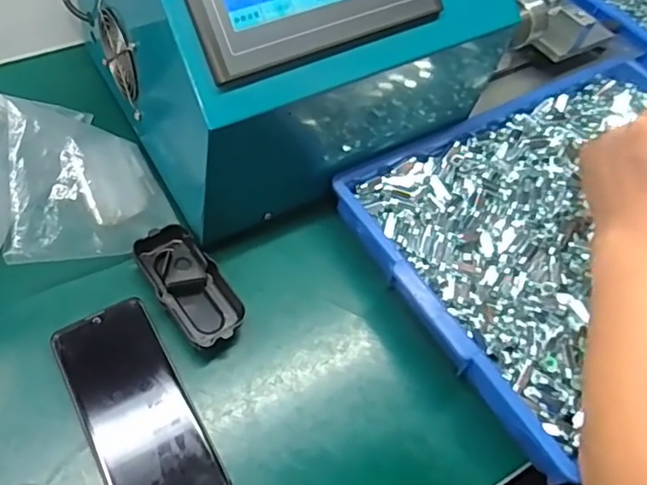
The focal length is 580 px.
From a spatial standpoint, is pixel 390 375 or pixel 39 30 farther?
pixel 39 30

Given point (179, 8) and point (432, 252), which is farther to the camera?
point (432, 252)

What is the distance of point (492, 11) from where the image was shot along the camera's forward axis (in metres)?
0.487

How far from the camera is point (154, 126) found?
54.1 centimetres

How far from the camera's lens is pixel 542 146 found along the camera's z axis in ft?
2.020

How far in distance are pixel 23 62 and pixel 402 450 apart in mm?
522

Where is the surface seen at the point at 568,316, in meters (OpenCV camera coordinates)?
(0.190, 0.055, 0.510)

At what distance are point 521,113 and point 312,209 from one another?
25.4cm

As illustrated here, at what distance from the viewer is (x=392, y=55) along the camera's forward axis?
1.488ft

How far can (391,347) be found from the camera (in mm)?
511

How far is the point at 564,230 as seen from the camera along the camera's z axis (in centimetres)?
55.5

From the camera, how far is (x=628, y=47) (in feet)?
2.430

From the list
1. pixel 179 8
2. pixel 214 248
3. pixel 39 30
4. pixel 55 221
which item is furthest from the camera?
pixel 39 30

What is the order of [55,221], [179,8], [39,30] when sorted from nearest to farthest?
[179,8] → [55,221] → [39,30]

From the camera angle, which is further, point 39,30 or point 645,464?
point 39,30

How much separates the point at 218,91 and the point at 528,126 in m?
0.371

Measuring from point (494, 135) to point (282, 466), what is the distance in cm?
38.1

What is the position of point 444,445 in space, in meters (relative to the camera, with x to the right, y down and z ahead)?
(0.085, 0.147, 0.470)

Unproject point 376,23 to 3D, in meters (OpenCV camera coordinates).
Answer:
(0.039, -0.167, 0.437)

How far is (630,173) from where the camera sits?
0.457 meters

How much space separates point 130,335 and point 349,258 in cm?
20.6

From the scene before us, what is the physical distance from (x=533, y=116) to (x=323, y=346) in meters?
0.334

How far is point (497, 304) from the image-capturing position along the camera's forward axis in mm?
508
